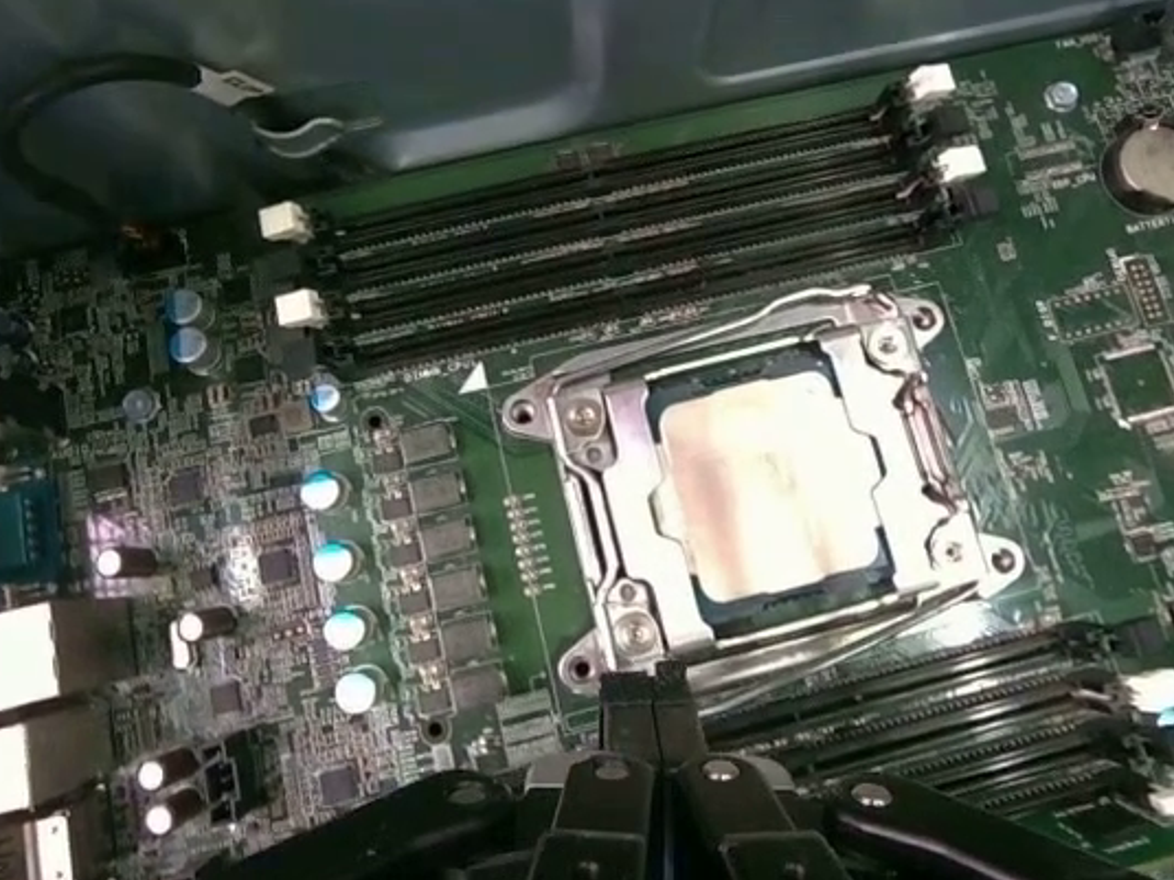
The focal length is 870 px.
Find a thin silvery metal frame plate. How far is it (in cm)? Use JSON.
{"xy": [587, 409], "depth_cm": 18.8}
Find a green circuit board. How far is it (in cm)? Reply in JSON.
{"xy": [1113, 339], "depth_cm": 20.0}
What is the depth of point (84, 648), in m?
0.164
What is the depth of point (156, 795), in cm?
16.5
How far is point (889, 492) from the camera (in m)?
0.184
